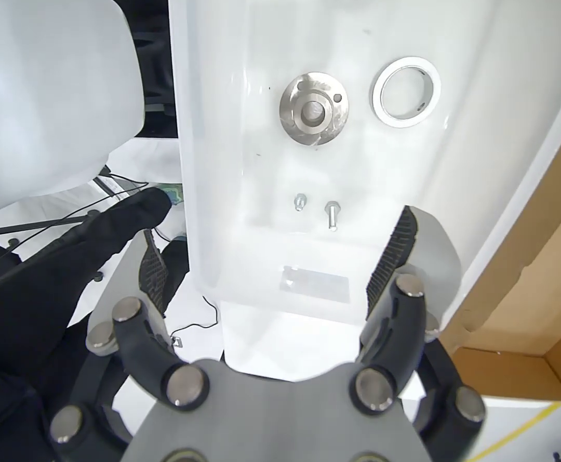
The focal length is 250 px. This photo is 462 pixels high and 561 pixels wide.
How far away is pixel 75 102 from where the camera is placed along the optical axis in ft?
0.64

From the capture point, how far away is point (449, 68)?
17.0cm

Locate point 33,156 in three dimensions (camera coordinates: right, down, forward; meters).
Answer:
(-0.188, -0.056, 0.178)

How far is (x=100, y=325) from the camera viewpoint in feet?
0.26

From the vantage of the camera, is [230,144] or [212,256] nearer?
[212,256]

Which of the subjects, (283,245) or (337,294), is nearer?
(337,294)

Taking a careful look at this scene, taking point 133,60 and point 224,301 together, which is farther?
point 133,60

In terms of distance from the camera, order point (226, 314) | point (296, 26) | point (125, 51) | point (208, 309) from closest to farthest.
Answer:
point (296, 26) → point (125, 51) → point (226, 314) → point (208, 309)

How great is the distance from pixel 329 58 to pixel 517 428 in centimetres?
320.9

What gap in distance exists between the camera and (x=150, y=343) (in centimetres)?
7.1

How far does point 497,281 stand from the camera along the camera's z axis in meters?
0.21

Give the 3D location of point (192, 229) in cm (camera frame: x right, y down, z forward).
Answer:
(-6.0, -0.1, 16.7)

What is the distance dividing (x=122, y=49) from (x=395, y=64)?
260 mm

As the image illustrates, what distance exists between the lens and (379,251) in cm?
27.0

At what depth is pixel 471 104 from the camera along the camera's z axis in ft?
0.59

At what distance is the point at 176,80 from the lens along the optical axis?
12.0 centimetres

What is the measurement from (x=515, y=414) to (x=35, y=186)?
9.975 ft

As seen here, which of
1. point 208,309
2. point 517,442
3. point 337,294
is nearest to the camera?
point 337,294

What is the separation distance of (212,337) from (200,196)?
175.5 cm

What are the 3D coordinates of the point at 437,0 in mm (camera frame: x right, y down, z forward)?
(107, -157, 148)

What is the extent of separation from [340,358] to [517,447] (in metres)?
3.32

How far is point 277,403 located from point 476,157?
0.805 ft

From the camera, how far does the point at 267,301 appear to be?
201mm
